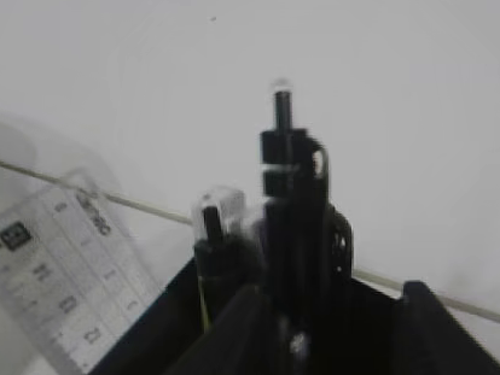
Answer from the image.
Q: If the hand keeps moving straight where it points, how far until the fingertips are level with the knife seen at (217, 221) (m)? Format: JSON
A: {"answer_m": 0.032}
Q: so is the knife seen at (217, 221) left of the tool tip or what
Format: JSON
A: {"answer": true}
